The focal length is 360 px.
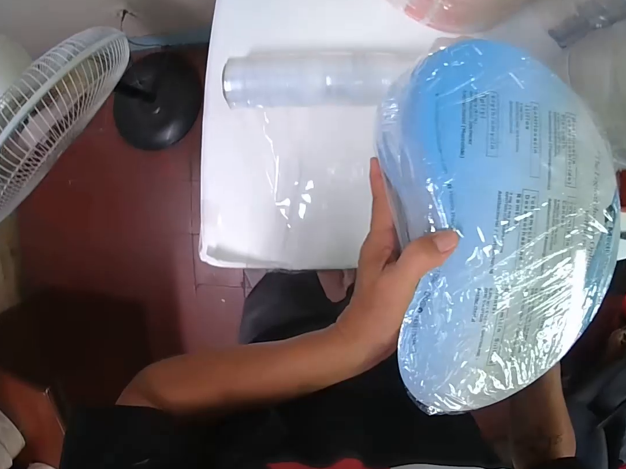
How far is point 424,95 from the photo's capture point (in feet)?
0.743

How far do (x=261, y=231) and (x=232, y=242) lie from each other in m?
0.055

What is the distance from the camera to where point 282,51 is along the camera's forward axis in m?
0.476

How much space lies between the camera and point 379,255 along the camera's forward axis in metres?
0.272

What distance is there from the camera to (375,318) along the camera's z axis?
0.239 meters

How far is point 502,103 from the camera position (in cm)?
22.2

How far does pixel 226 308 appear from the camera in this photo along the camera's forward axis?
134.2 centimetres

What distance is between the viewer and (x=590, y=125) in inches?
8.77

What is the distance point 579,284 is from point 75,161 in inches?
63.09

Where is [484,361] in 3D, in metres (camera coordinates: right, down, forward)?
(0.129, 0.101, 0.237)

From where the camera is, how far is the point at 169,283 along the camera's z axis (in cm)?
136.5

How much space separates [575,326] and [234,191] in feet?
1.514

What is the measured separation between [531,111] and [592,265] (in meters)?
0.144

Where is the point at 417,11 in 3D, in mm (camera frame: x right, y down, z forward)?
(162, -359, 469)

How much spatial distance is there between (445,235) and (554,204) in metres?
0.102

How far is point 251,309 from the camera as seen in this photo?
2.113ft

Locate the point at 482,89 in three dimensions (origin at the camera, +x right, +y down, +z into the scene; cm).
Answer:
(12.3, -10.5, 22.1)

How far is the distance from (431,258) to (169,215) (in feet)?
4.029
